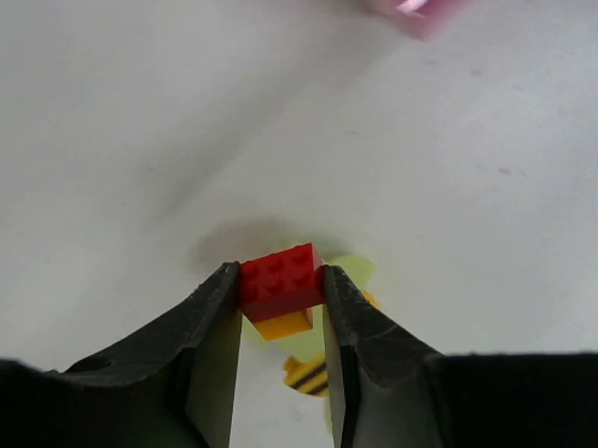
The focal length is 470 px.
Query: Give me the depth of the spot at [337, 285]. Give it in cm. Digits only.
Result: 12.0
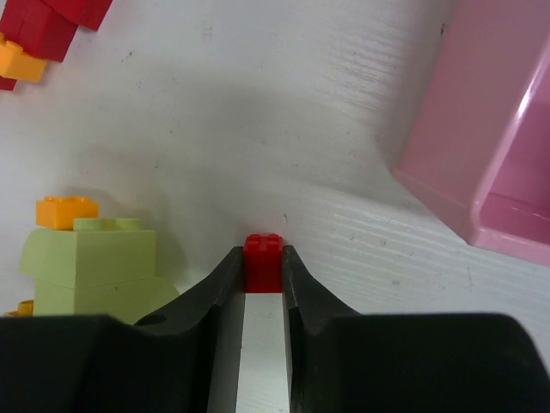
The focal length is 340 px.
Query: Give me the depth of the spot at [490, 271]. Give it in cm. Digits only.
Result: 14.6
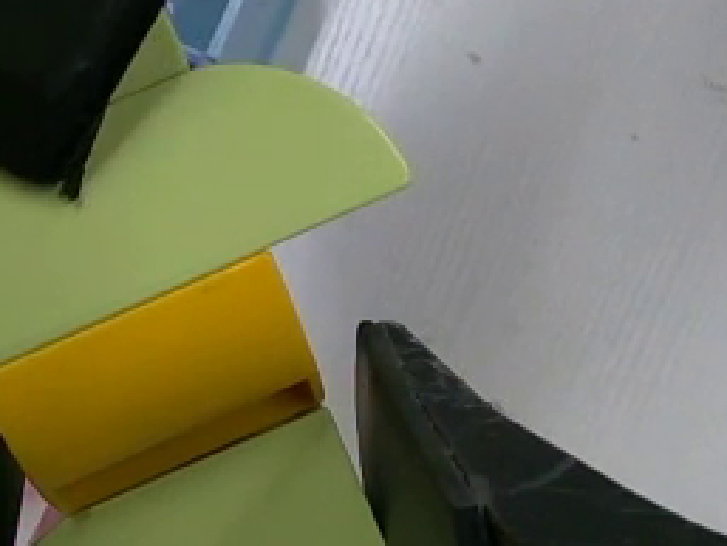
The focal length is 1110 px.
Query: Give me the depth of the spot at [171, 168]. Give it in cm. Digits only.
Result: 10.7
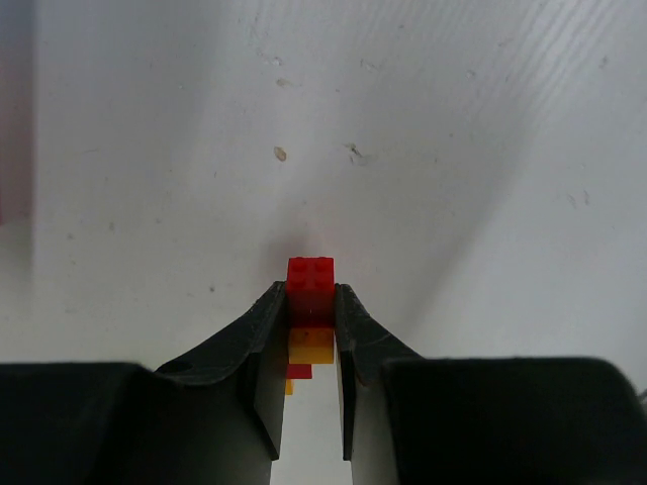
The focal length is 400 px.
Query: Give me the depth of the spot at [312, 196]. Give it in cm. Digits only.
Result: 15.1
